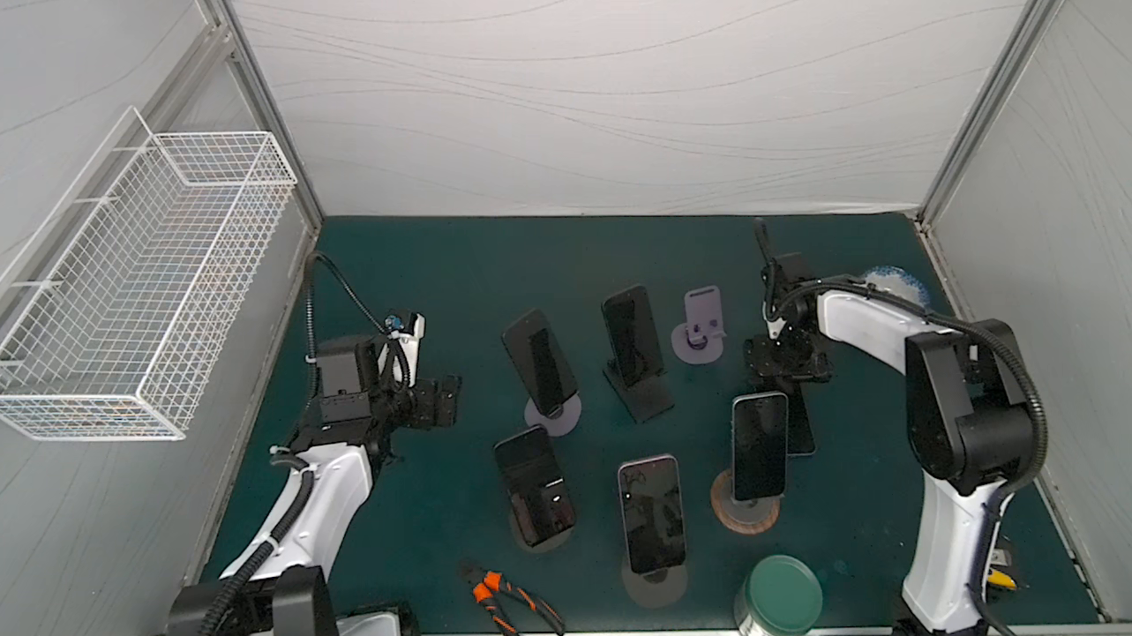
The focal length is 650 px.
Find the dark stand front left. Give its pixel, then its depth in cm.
(557, 540), 82.6 cm
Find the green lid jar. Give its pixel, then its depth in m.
(780, 594), 0.714 m
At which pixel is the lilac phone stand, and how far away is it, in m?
(700, 340), 1.007 m
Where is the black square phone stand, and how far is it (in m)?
(645, 392), 0.993 m
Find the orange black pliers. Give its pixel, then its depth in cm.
(489, 586), 81.1 cm
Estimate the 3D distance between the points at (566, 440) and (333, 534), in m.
0.475
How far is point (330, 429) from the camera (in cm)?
63.9
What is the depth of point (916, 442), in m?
0.591
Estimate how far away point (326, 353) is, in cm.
67.4
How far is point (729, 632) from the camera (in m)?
0.789
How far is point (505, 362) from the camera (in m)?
0.877
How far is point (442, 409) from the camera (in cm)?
81.4
